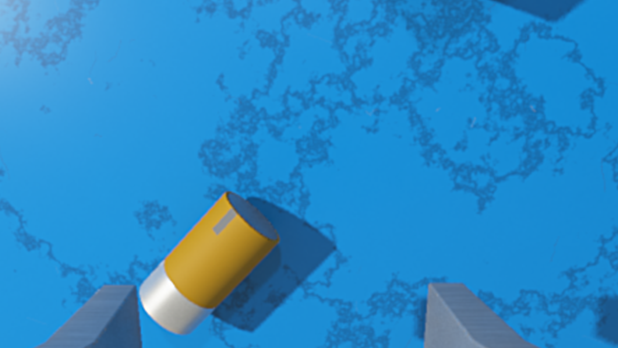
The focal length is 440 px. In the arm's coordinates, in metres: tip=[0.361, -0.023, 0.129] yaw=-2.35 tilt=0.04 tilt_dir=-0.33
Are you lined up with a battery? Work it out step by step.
Battery: pixel (208, 264)
Going straight down, the gripper lands at: (284, 220)
Gap right in the picture ≈ -0.033 m
Gap up in the picture ≈ -0.010 m
Picture right, in the arm's axes = (cos(yaw), sin(yaw)) = (cos(-2.35), sin(-2.35)) = (-0.703, -0.711)
Picture up, in the arm's axes = (-sin(yaw), cos(yaw)) = (0.711, -0.703)
Move = gap right × picture right + gap up × picture up = -0.033 × (-0.703, -0.711) + (-0.010) × (0.711, -0.703) = (0.016, 0.030) m
Goal = tip + move = (0.361, -0.023) + (0.016, 0.030) = (0.377, 0.007) m
Distance to move = √(0.016² + 0.030²) = 0.034 m
Lined up (within 0.02 m)? 0.034 ≥ 0.02, so no
